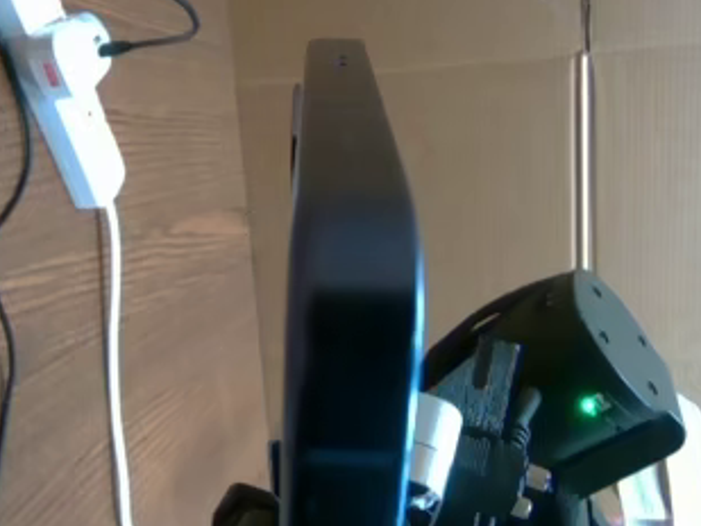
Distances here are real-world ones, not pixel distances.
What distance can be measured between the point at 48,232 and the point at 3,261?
0.195ft

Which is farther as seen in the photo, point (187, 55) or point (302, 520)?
point (187, 55)

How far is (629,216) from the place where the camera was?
0.93 metres

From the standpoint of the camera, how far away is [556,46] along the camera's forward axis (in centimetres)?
90.6

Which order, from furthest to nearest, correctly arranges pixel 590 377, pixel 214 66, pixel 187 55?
pixel 214 66, pixel 187 55, pixel 590 377

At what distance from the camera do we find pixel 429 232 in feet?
3.20

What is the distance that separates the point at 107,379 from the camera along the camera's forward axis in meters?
0.64

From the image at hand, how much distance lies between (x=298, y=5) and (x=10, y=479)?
68.1 cm

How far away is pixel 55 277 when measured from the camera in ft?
1.86

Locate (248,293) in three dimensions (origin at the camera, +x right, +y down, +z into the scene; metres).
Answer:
(-0.141, 0.042, 1.004)

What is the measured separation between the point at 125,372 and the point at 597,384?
516 mm

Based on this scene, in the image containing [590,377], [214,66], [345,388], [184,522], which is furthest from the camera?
[214,66]

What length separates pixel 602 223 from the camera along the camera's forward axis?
0.94 metres

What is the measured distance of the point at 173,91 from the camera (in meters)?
0.80

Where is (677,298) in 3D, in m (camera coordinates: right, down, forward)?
(0.400, 0.044, 0.936)

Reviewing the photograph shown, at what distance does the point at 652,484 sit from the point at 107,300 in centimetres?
74.7

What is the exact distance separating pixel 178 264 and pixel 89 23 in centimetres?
31.3

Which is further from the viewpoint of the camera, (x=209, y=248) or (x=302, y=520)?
(x=209, y=248)

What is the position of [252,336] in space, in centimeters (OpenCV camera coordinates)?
(-13.7, 10.3, 101.8)

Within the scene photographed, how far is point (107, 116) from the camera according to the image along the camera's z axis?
655mm

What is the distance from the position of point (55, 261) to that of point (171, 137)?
10.17 inches

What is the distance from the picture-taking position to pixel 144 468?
27.35 inches
